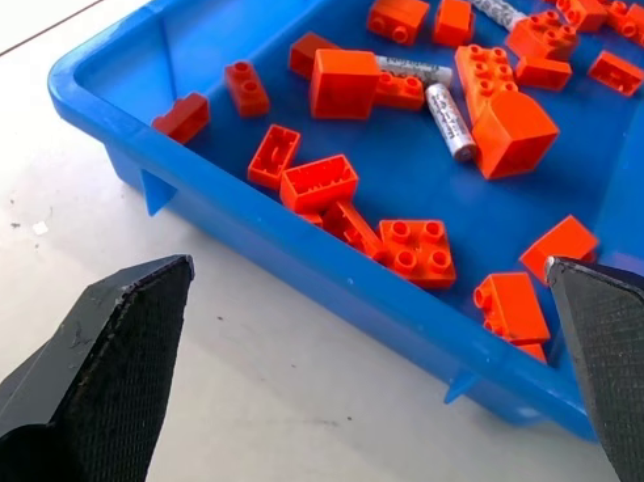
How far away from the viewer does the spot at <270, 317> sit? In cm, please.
20.3 cm
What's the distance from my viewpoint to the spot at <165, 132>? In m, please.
0.220 m
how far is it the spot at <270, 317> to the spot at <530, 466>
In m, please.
0.110 m
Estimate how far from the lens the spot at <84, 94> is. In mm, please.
173 mm
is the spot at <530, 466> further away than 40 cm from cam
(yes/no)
no
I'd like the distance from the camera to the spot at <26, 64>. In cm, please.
24.4 cm
